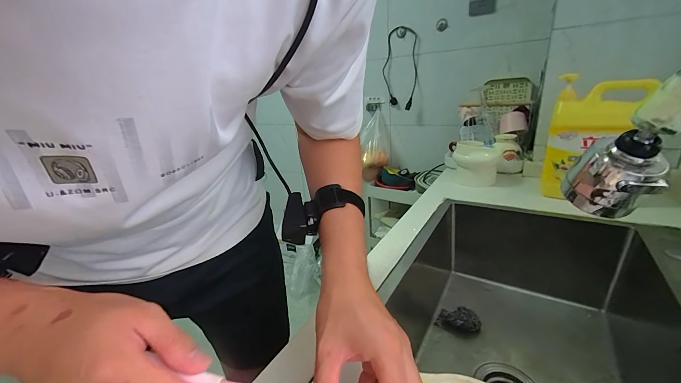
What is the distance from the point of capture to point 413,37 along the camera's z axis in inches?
51.02

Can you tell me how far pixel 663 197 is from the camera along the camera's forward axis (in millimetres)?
675

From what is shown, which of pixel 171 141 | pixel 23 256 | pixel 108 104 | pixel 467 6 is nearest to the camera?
pixel 108 104

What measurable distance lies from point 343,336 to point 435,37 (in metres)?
1.332

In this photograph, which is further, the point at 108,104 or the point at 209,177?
the point at 209,177

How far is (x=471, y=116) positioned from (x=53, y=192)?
3.963ft

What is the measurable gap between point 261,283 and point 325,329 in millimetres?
279

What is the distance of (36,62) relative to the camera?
5.55 inches

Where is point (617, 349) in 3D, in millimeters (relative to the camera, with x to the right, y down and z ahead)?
(512, 292, 539)

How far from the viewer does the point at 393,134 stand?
1.509m

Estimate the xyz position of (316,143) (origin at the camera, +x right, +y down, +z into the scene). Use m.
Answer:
(-0.035, -0.069, 0.419)

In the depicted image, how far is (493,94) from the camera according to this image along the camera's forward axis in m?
1.181

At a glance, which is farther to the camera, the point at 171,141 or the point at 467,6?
the point at 467,6

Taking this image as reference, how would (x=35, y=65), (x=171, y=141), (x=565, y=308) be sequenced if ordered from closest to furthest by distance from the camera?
1. (x=35, y=65)
2. (x=171, y=141)
3. (x=565, y=308)

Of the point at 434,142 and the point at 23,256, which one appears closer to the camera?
the point at 23,256

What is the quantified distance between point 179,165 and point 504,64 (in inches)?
51.41

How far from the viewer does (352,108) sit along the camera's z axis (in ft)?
1.226

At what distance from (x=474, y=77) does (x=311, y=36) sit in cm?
126.9

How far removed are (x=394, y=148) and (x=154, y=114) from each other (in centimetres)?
139.5

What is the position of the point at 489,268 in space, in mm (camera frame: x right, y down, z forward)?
(400, 207, 787)

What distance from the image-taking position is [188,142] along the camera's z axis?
0.223m

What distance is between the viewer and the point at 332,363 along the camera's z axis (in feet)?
0.814

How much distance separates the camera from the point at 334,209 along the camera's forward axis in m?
0.347
